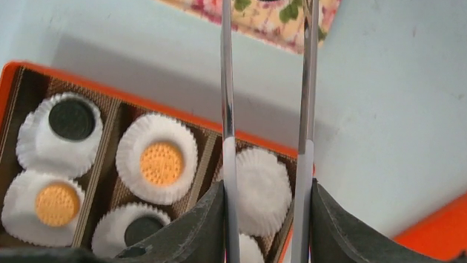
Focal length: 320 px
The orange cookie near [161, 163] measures 50mm across.
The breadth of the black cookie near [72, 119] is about 49mm.
